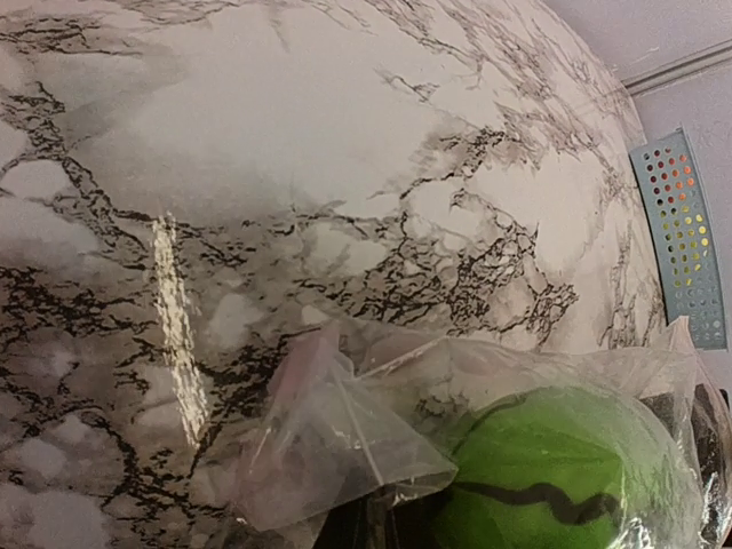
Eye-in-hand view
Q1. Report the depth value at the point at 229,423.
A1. 86 millimeters

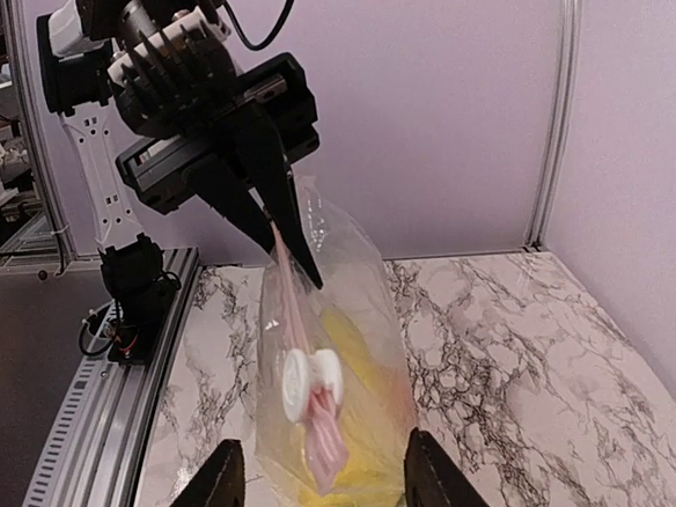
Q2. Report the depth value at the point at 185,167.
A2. 165 millimeters

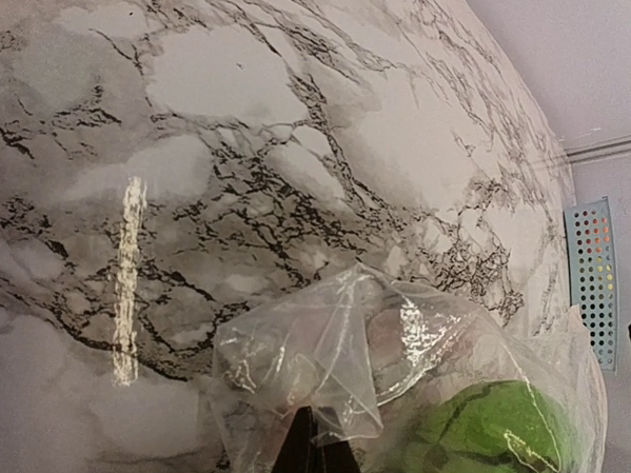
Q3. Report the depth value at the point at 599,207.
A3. 436 millimeters

